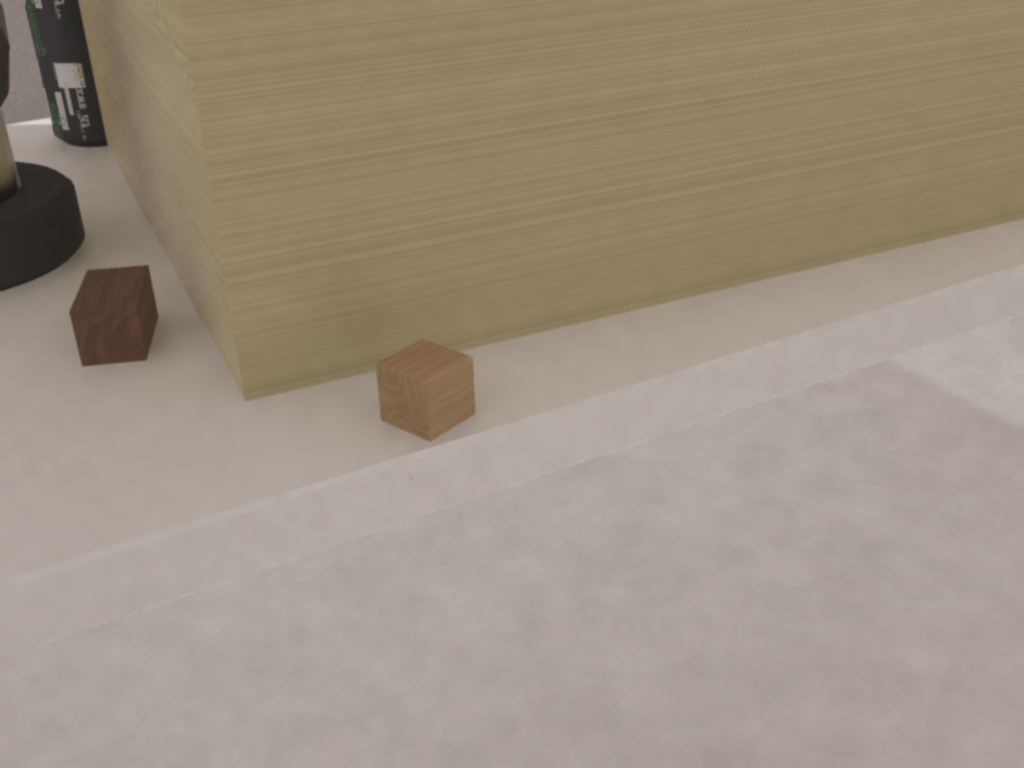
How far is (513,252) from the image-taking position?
1.611 ft

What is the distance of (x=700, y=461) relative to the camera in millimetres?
1560

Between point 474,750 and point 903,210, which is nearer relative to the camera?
point 903,210

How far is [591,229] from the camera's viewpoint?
50.3cm

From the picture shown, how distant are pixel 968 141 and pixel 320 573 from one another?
3.213ft

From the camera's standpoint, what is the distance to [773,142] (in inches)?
20.72

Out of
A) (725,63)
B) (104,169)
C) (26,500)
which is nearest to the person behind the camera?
(26,500)

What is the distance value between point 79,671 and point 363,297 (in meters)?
0.929

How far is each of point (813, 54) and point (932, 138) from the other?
9.6 cm

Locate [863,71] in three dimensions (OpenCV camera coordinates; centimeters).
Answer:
(16.6, -14.8, 53.1)

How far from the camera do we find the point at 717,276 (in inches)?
21.53

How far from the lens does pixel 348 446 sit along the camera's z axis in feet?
1.422

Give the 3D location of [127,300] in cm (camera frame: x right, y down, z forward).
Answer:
(-16.9, -3.7, 49.3)

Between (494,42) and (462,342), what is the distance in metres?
0.130

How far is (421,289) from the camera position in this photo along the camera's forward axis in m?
0.479

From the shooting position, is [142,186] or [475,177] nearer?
[475,177]

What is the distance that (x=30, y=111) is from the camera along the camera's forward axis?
318.3 cm

